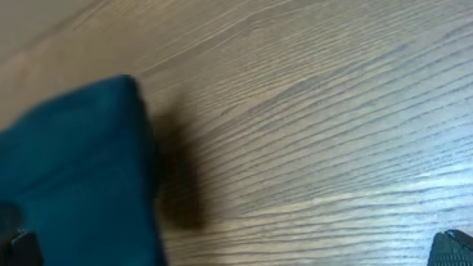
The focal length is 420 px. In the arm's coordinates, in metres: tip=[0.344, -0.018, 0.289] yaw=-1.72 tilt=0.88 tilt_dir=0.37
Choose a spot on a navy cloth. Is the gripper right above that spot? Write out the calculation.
Navy cloth: pixel (53, 181)
Going straight down, the gripper lands at: (422, 235)
Error right in the picture ≈ -0.278 m
Error up in the picture ≈ 0.043 m
Picture right, in the arm's axes = (cos(yaw), sin(yaw)) = (cos(-1.72), sin(-1.72)) = (-0.149, -0.989)
Picture up, in the arm's axes = (-sin(yaw), cos(yaw)) = (0.989, -0.149)
Move = error right × picture right + error up × picture up = -0.278 × (-0.149, -0.989) + 0.043 × (0.989, -0.149) = (0.084, 0.269) m
Target = tip + move = (0.344, -0.018) + (0.084, 0.269) = (0.428, 0.251) m
Length of the move = √(0.084² + 0.269²) = 0.282 m
Lined up (within 0.02 m)? 0.282 ≥ 0.02, so no
